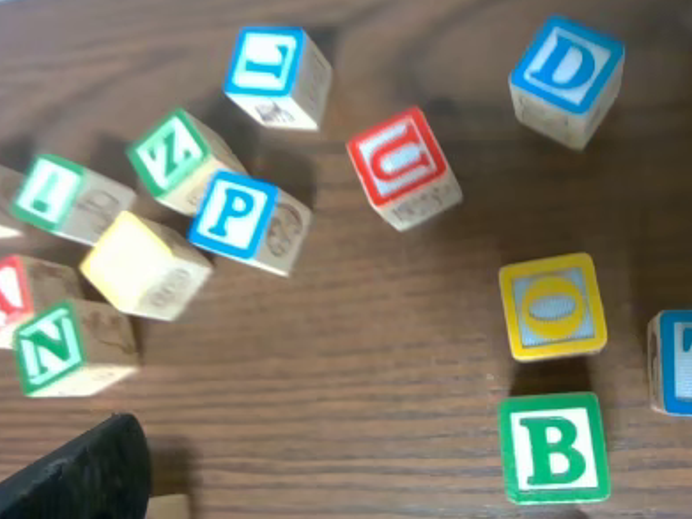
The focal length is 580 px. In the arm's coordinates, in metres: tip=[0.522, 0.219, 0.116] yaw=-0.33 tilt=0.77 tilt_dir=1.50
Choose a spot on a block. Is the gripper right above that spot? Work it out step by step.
Block: at (565, 80)
Going straight down, the gripper lands at: (494, 444)
Error right in the picture ≈ 0.029 m
Error up in the picture ≈ 0.118 m
Picture right, in the arm's axes = (cos(yaw), sin(yaw)) = (cos(-0.33), sin(-0.33)) = (0.946, -0.324)
Picture up, in the arm's axes = (-sin(yaw), cos(yaw)) = (0.324, 0.946)
Move = error right × picture right + error up × picture up = 0.029 × (0.946, -0.324) + 0.118 × (0.324, 0.946) = (0.066, 0.102) m
Goal = tip + move = (0.522, 0.219) + (0.066, 0.102) = (0.588, 0.321) m
Distance to move = √(0.066² + 0.102²) = 0.121 m
Lined up (within 0.02 m)? 0.121 ≥ 0.02, so no
